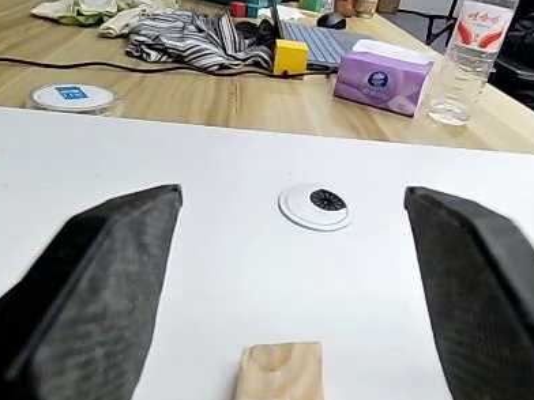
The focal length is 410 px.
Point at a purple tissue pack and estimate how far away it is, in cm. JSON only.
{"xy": [373, 79], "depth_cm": 56.8}
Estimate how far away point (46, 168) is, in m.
0.306
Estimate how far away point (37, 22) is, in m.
0.641
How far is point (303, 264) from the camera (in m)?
0.264
